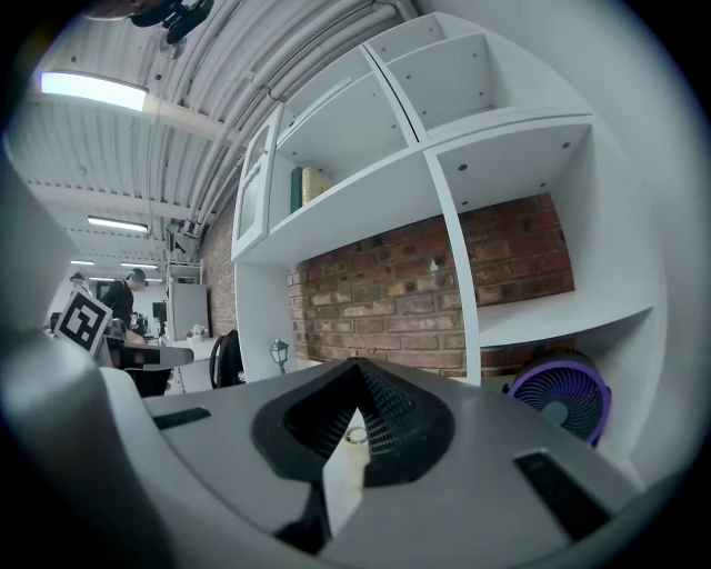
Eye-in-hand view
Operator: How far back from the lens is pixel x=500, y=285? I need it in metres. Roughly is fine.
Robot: roughly 0.38 m
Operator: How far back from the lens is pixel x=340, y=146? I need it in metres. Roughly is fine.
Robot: roughly 0.49 m
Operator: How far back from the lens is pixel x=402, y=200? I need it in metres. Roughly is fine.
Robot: roughly 0.33 m
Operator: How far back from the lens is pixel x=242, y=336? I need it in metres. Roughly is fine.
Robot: roughly 0.55 m
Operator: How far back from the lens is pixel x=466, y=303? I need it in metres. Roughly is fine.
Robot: roughly 0.17 m
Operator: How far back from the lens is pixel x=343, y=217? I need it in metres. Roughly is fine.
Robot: roughly 0.39 m
